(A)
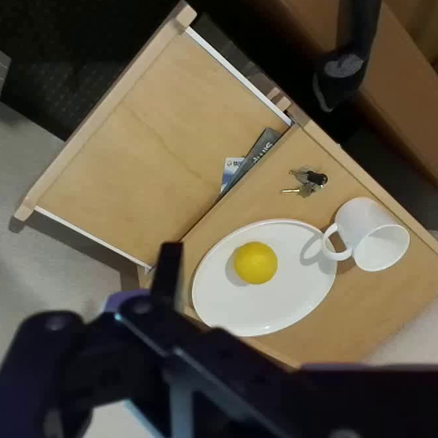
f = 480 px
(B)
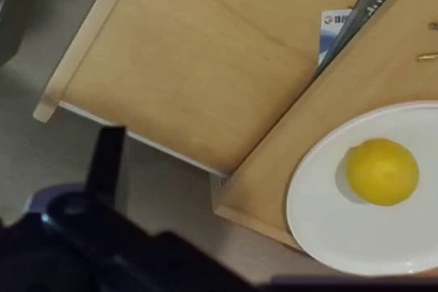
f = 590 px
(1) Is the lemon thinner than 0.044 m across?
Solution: No
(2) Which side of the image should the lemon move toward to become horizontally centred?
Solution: Left
